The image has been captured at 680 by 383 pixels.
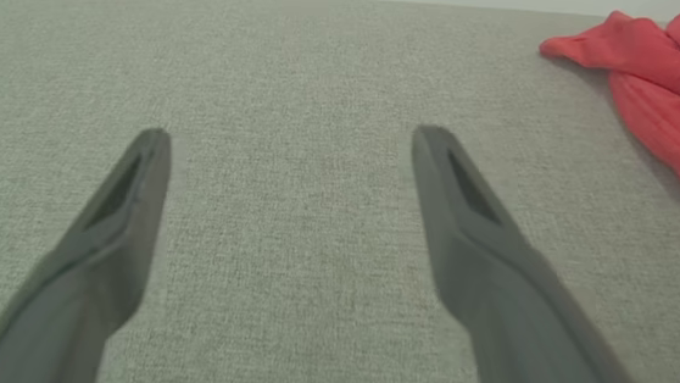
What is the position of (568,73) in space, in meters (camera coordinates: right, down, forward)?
(0.142, -0.075, 0.378)

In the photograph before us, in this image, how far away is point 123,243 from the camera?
0.08m

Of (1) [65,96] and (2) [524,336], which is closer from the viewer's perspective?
(2) [524,336]

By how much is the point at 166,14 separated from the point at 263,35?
8.7cm

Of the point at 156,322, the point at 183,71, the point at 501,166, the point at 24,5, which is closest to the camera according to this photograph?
the point at 156,322

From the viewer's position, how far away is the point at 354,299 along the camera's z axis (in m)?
0.23

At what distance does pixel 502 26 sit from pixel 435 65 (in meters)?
0.10

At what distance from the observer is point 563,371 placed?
0.07 m

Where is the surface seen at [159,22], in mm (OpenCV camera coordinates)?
(-131, -122, 406)

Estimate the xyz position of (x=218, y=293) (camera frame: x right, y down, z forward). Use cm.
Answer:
(-4.7, 3.9, 23.0)

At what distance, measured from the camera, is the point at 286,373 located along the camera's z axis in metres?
0.21

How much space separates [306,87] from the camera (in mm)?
338

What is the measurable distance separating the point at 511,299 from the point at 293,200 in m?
0.20

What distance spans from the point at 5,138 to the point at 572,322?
0.30 metres

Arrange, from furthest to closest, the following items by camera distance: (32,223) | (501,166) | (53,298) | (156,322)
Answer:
(501,166)
(32,223)
(156,322)
(53,298)

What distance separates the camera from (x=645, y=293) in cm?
24.9

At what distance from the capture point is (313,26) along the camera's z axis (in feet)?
1.37

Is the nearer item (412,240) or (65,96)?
(412,240)

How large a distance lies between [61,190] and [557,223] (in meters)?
0.22

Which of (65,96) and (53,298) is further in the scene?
(65,96)

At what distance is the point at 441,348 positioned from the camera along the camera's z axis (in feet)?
0.73

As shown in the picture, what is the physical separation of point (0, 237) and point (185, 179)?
0.08 m

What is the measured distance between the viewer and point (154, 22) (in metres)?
0.41
